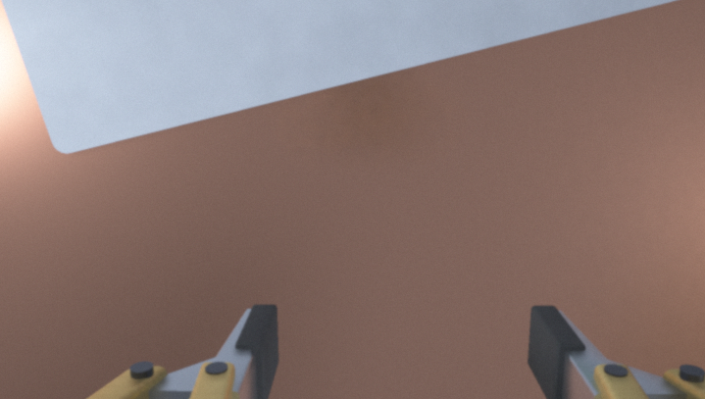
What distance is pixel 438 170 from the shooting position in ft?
1.333

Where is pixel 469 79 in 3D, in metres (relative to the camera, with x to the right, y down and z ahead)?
(0.076, -0.078, 0.393)

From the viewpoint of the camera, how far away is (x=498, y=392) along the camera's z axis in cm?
44.3

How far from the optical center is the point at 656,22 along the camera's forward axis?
38.3cm

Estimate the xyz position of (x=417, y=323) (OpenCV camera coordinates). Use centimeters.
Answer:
(4.6, 8.7, 43.1)

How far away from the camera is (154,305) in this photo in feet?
1.413

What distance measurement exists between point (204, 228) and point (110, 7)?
0.154 m

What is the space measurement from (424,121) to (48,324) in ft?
0.987

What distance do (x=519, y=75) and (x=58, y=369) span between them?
0.383 meters

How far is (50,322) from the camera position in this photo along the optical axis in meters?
0.435

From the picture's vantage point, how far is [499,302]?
427 millimetres

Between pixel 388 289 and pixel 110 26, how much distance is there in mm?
252

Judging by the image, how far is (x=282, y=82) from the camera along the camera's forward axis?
392 millimetres

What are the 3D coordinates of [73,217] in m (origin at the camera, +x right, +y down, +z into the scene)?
(-0.191, 0.012, 0.417)

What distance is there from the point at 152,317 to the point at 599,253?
31.6 cm

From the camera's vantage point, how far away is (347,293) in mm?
427

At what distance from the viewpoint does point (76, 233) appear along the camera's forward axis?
41.9 centimetres

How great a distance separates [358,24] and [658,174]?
0.732 ft
